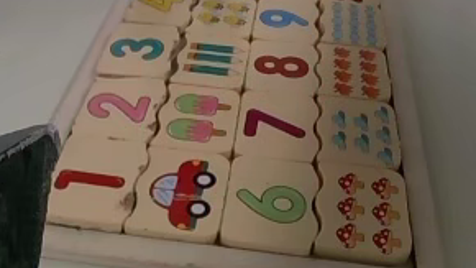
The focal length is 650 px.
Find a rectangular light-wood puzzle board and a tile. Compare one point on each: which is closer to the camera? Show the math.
Rectangular light-wood puzzle board: at (237, 119), depth ≈ 23.1 cm
Tile: at (181, 188), depth ≈ 20.3 cm
Comparison: 20.3 < 23.1
Answer: tile
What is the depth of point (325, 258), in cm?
18.9
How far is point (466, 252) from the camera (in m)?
0.19
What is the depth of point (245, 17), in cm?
28.8
